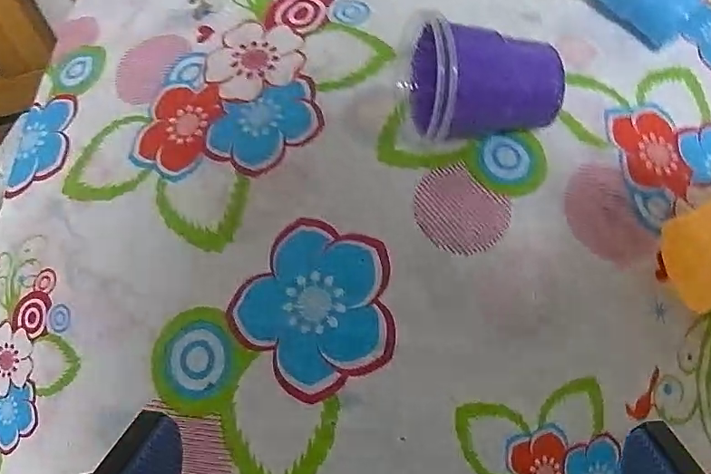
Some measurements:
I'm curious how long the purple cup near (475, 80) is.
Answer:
8.8 centimeters
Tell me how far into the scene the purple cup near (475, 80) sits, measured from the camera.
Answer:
26.8 centimeters
